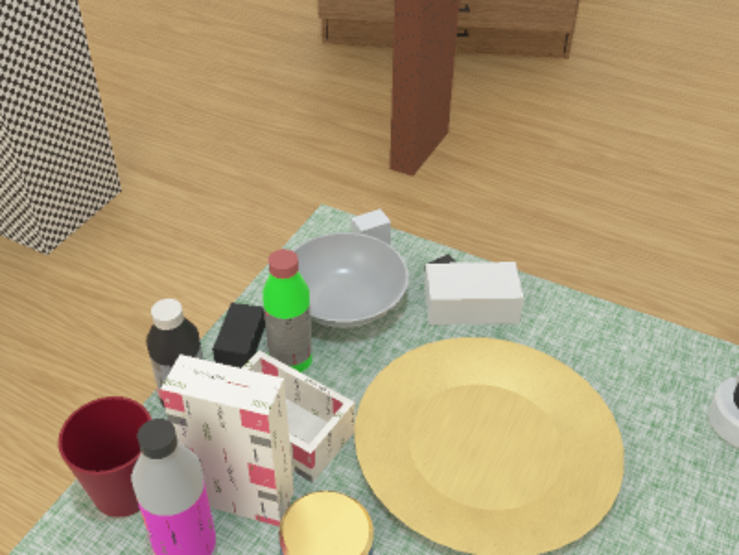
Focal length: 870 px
**distance camera the spot at pixel (118, 329)
Use centimetres. Reply in plain English.**
Approximately 190.4 cm.

**Which is further into the scene, the bottle at (288, 312) or the spot at pixel (102, 251)? Reply in plain English.**
The spot at pixel (102, 251), by depth.

**From where this photo was taken, how far away is the spot at pixel (360, 286)? Use centimetres. Reply in plain English.**
It's about 105.0 cm away.

**What's the depth to the box at (234, 436)? Use centimetres. Reply in plain English.**
Depth: 73.7 cm.

**What distance separates the spot at pixel (544, 478) from the camera? Use centimetres. Reply in plain English.**
Roughly 86.3 cm.

**Guess how far the spot at pixel (46, 476) is from the lens. Use centimetres. Reply in plain English.**
Close to 162.8 cm.

**Which is the far one, the can at (327, 541) or the bowl at (351, 277)? Reply in plain English.**
The bowl.

**Need to know the nearer one: the spot at pixel (450, 513) or the spot at pixel (736, 98). Reply in plain English.**
The spot at pixel (450, 513) is the nearer one.

